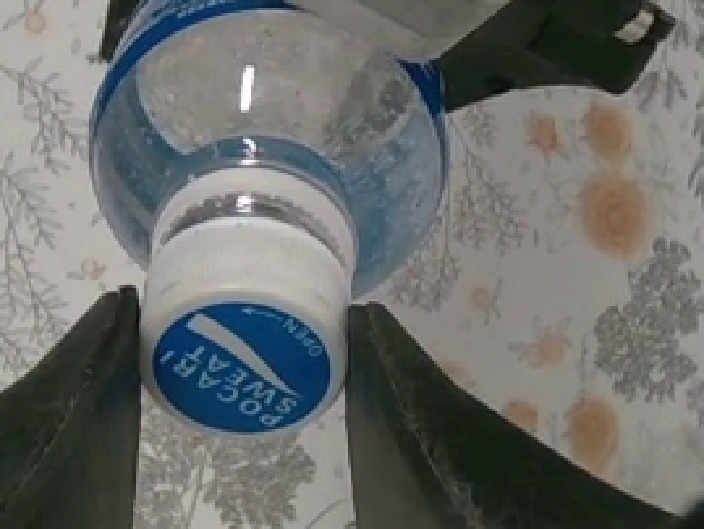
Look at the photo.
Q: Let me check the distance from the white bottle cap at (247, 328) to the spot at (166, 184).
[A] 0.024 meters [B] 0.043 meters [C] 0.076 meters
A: B
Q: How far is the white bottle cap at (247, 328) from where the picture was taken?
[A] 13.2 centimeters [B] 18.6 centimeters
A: A
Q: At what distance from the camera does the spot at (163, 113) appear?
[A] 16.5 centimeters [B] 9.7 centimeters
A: A
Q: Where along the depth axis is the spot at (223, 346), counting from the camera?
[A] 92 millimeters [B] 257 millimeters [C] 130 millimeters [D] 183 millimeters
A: C
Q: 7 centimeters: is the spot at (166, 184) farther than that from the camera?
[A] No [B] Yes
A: B
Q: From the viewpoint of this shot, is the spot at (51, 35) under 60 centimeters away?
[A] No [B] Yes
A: B
